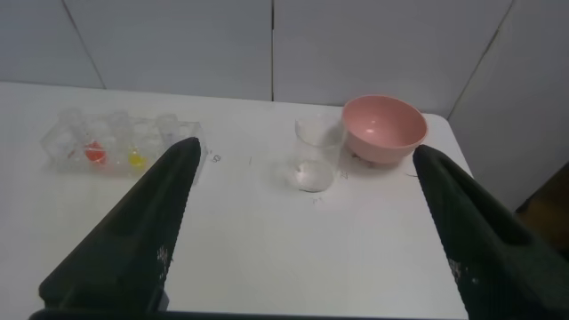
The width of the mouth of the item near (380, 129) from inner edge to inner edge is 14.1 centimetres.
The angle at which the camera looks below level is 47 degrees.
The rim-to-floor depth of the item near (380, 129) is 6.2 centimetres.
